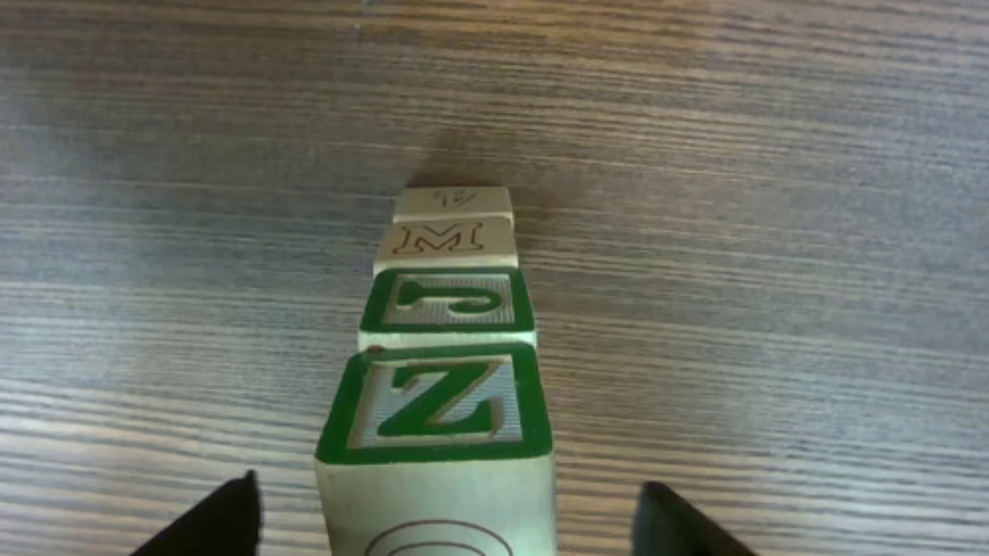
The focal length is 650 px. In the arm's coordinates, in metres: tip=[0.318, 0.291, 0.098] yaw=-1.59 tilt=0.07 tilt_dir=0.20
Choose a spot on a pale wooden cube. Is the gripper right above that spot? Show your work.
Pale wooden cube: at (433, 449)
Going straight down, the gripper lands at: (445, 513)
Error right in the picture ≈ -0.001 m
Error up in the picture ≈ 0.017 m
Picture right, in the arm's axes = (cos(yaw), sin(yaw)) = (cos(-1.59), sin(-1.59)) = (-0.019, -1.000)
Picture up, in the arm's axes = (-sin(yaw), cos(yaw)) = (1.000, -0.019)
Move = error right × picture right + error up × picture up = -0.001 × (-0.019, -1.000) + 0.017 × (1.000, -0.019) = (0.017, 0.001) m
Goal = tip + move = (0.318, 0.291) + (0.017, 0.001) = (0.335, 0.292) m
Distance to move = √(0.017² + 0.001²) = 0.017 m
Lined up (within 0.02 m)? 0.017 < 0.02, so yes
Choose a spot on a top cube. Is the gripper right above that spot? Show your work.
Top cube: at (449, 201)
Going straight down, the gripper lands at: (445, 513)
Error right in the picture ≈ 0.000 m
Error up in the picture ≈ 0.025 m
Picture right, in the arm's axes = (cos(yaw), sin(yaw)) = (cos(-1.59), sin(-1.59)) = (-0.019, -1.000)
Picture up, in the arm's axes = (-sin(yaw), cos(yaw)) = (1.000, -0.019)
Move = error right × picture right + error up × picture up = 0.000 × (-0.019, -1.000) + 0.025 × (1.000, -0.019) = (0.025, 0.000) m
Goal = tip + move = (0.318, 0.291) + (0.025, 0.000) = (0.343, 0.291) m
Distance to move = √(0.025² + 0.000²) = 0.025 m
Lined up (within 0.02 m)? 0.025 ≥ 0.02, so no
